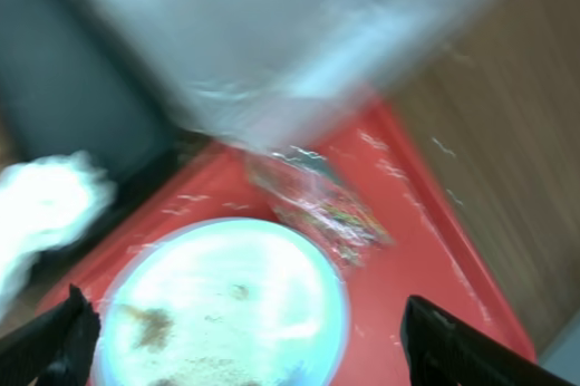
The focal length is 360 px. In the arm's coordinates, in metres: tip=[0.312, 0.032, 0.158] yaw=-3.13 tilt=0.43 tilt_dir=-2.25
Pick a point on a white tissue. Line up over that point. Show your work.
White tissue: pixel (19, 220)
Going straight down, the gripper lands at: (181, 204)
Offset right in the picture ~ -0.097 m
Offset up in the picture ~ -0.004 m
Picture right, in the arm's axes = (cos(yaw), sin(yaw)) = (cos(-3.13), sin(-3.13)) = (-1.000, -0.012)
Picture up, in the arm's axes = (-sin(yaw), cos(yaw)) = (0.012, -1.000)
Move = offset right * picture right + offset up * picture up = -0.097 * (-1.000, -0.012) + (-0.004) * (0.012, -1.000) = (0.097, 0.005) m
Goal = tip + move = (0.312, 0.032) + (0.097, 0.005) = (0.409, 0.037) m
Length of the move = sqrt(0.097**2 + 0.005**2) = 0.097 m
Already lined up (within 0.02 m)? 0.097 >= 0.02, so no
